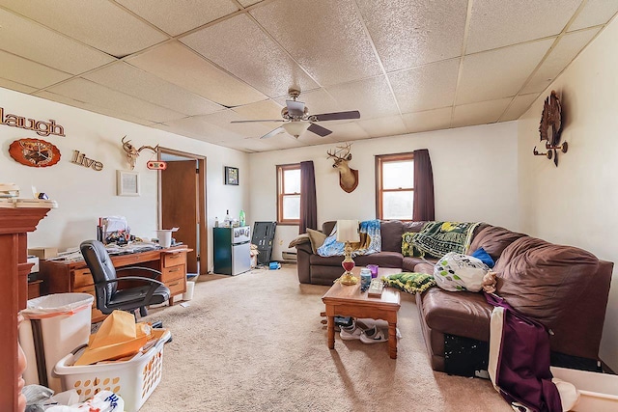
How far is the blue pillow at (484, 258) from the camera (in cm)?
285.4
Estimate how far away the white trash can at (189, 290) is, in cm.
367.4
